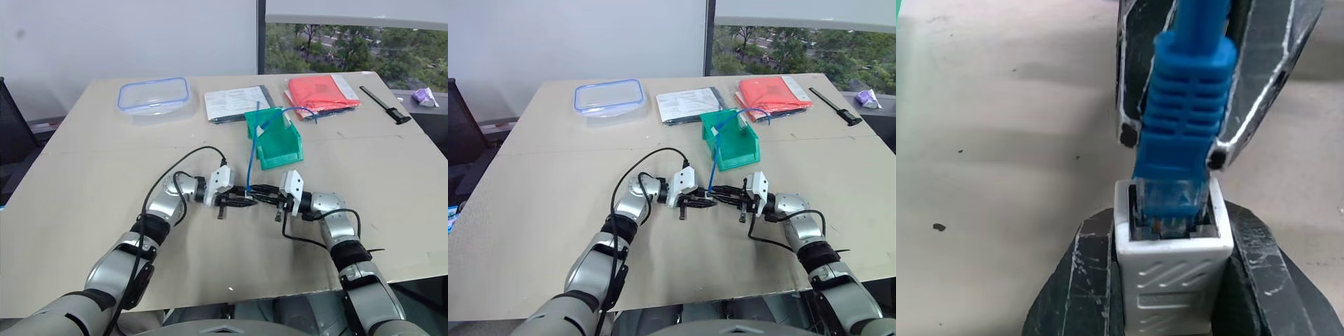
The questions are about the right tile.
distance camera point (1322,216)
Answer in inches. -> 4.2in
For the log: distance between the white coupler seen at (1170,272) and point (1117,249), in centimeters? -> 1.1cm
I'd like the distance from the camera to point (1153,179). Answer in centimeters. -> 6.6cm
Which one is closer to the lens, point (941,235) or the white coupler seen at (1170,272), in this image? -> The white coupler seen at (1170,272)
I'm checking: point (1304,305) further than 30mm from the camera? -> Yes
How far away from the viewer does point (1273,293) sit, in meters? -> 0.061m
